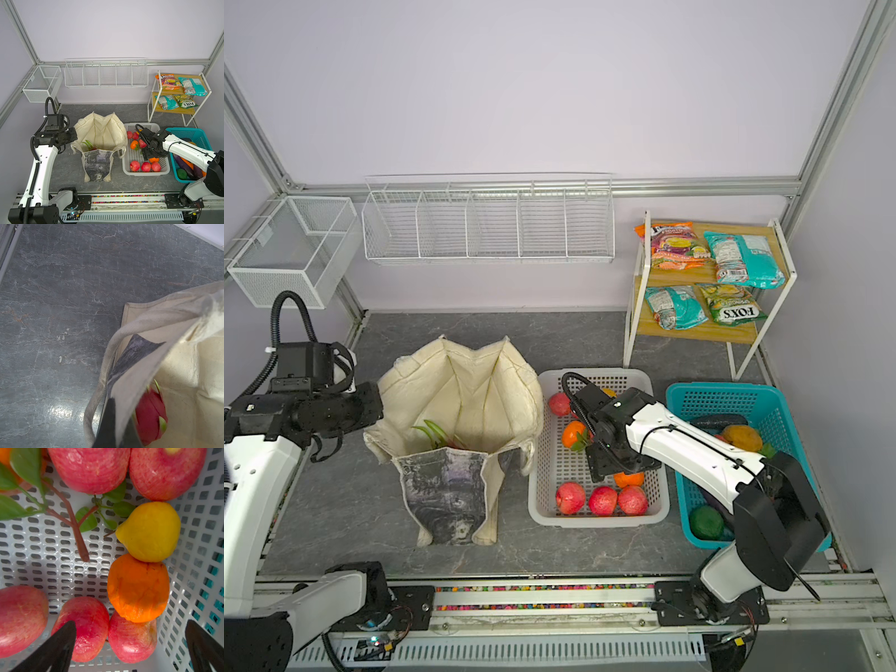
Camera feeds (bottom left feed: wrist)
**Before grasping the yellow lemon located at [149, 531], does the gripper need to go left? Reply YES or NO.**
NO.

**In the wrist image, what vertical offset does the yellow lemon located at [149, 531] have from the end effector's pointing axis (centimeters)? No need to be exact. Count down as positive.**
-6

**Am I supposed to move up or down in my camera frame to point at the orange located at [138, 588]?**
up

